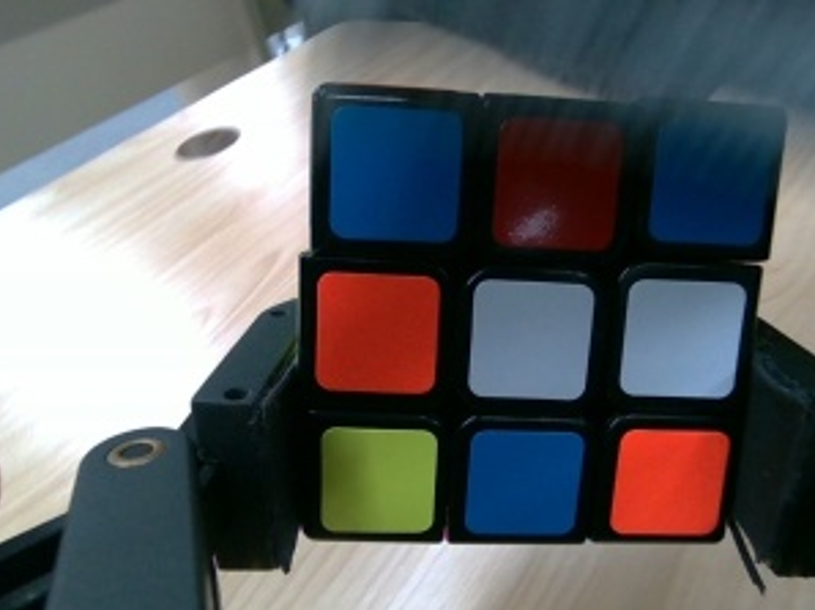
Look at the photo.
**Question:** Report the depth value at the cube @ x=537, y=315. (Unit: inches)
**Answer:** 3.2 inches

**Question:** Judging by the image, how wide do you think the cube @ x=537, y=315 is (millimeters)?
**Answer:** 16 millimeters

